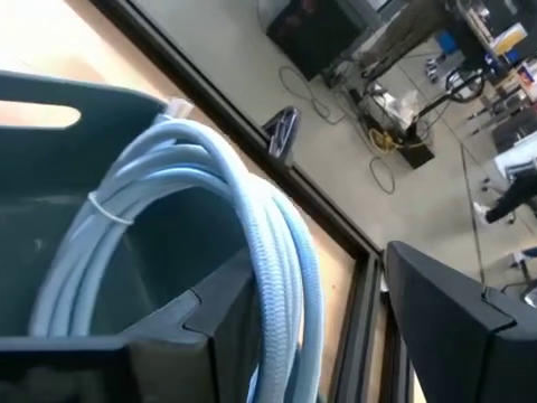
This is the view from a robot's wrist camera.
**Question:** What left-right shift would put the TCP in line with the grey bin seen at <22, 171>?
A) 0.143 m left B) 0.143 m right
**Answer:** A

**Question:** In the wrist camera's image, what's the vertical gap between the grey bin seen at <22, 171> and the gripper's pointing direction in m?
**Answer:** 0.007 m up

